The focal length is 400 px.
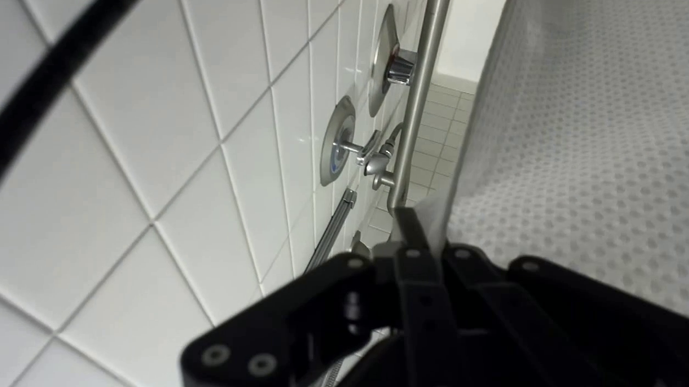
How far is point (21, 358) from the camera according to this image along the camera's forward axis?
195 mm

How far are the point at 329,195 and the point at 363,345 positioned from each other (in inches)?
22.08

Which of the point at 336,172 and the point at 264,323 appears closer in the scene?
the point at 264,323

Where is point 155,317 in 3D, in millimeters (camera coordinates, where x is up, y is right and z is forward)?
(-91, -139, 295)

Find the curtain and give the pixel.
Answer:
[595, 132]

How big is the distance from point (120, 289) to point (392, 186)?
92.0 centimetres

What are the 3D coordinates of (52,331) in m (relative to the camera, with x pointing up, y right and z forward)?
(-0.072, -0.151, 0.208)

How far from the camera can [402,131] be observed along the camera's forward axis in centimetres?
96.4

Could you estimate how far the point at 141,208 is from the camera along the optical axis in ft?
0.799

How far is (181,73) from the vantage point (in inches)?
9.35

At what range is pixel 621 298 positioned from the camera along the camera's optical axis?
106 mm

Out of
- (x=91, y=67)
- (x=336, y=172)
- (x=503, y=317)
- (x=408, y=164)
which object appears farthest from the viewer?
(x=408, y=164)

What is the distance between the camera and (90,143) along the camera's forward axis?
0.634 ft

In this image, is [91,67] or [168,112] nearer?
[91,67]

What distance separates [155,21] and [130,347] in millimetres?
214

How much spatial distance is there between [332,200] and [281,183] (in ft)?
0.877

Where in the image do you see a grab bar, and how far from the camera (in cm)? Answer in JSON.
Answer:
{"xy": [422, 99], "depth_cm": 86.1}

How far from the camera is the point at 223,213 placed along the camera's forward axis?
343 mm

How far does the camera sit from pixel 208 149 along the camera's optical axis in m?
0.291
